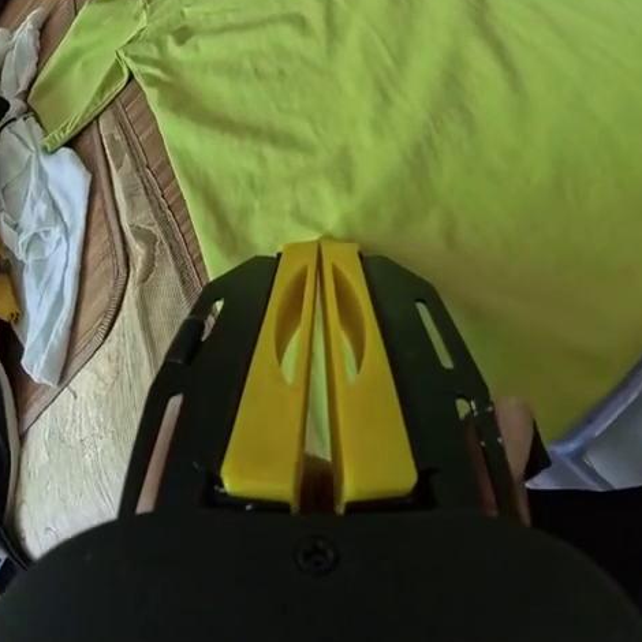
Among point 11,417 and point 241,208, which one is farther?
point 11,417

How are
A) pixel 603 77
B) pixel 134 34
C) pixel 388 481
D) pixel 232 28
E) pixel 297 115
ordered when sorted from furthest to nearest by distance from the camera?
pixel 134 34
pixel 232 28
pixel 297 115
pixel 603 77
pixel 388 481

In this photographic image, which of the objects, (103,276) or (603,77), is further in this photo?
(103,276)

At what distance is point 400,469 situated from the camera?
0.07 metres

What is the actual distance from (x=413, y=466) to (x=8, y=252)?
44.3 cm

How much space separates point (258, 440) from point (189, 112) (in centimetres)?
24.8

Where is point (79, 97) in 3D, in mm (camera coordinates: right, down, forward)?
(-261, -229, 317)

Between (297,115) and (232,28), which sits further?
(232,28)

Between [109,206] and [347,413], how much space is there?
0.910 ft

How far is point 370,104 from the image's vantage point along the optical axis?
0.582ft

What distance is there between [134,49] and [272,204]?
0.24 m

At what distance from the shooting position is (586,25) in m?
0.12

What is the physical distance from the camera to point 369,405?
7.8 cm

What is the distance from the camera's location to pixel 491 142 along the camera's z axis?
0.14 metres

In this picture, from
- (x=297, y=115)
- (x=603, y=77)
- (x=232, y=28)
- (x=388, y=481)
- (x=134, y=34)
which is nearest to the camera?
(x=388, y=481)

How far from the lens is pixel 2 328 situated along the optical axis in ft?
1.09

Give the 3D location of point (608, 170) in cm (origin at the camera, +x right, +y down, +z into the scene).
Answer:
(11.5, -5.5, 11.9)

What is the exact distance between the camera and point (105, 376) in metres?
0.23

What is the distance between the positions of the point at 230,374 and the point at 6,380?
0.36m

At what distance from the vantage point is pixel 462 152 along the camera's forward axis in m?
0.15

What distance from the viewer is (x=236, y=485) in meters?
0.07

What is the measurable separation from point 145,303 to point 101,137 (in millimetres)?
192

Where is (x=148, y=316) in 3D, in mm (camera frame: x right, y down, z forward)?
(-104, -1, 219)
